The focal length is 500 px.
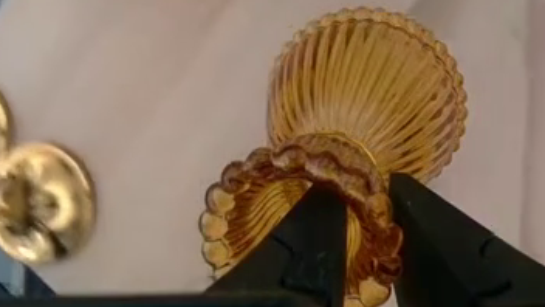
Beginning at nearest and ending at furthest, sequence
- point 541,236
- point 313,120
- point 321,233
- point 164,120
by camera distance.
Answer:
point 321,233 → point 313,120 → point 164,120 → point 541,236

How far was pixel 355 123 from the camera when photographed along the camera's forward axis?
11.1cm

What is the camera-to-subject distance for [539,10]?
0.346 m

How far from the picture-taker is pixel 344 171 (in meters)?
0.093

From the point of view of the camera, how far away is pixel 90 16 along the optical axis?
284 millimetres

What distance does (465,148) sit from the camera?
0.367 m

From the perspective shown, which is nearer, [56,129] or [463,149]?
[56,129]

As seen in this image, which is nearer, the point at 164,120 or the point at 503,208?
the point at 164,120

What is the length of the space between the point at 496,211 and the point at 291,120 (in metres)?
0.300

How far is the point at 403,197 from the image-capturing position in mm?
89

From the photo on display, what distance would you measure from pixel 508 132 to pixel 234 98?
0.217m

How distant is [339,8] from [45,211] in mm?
190

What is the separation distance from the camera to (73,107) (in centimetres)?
28.9

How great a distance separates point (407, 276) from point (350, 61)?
0.053 m

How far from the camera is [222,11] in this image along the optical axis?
0.262 meters

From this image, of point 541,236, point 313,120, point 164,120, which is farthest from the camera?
point 541,236

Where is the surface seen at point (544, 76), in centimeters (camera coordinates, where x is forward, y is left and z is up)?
(34.8, -20.0, 5.6)

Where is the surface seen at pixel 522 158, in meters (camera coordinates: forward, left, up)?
(0.355, -0.185, -0.004)

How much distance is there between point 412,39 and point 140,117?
0.631 ft

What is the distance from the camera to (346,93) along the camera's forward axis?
0.373 feet

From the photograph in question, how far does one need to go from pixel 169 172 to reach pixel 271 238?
0.675 feet

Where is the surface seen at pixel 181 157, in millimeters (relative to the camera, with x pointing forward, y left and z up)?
(272, 47, -2)

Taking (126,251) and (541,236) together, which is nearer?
(126,251)
